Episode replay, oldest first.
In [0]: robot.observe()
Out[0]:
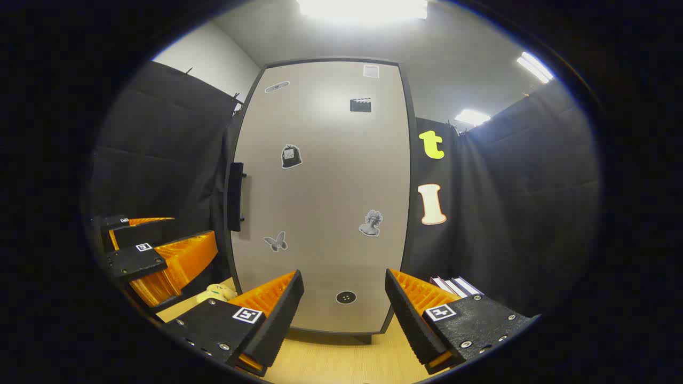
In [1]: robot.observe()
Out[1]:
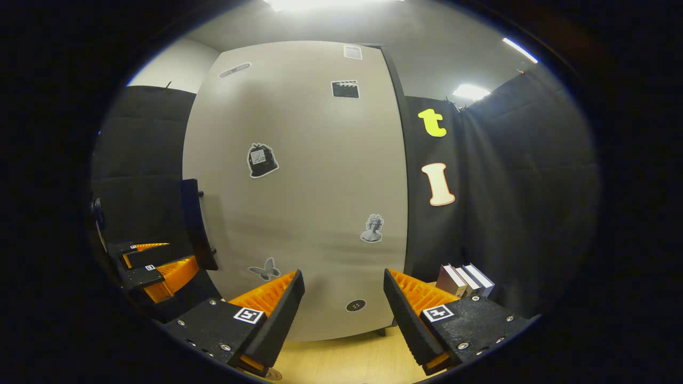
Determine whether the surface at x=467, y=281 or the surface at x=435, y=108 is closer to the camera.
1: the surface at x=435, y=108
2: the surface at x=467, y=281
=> 2
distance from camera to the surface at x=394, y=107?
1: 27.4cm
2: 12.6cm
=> 1
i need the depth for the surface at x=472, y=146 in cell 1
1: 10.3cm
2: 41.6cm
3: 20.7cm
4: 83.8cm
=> 4
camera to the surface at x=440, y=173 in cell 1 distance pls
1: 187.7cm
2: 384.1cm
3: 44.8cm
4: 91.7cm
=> 4
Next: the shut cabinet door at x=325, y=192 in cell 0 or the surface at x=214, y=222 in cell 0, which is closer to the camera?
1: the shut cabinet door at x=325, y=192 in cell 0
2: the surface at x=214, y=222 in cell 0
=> 1
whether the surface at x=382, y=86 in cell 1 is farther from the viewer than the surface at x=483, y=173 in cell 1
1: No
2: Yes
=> 1
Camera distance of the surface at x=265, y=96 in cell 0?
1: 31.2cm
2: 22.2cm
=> 1
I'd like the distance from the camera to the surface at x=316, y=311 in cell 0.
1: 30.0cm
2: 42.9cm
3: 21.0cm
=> 1
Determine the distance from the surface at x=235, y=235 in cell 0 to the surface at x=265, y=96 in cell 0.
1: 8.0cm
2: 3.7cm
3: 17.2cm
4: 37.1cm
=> 4
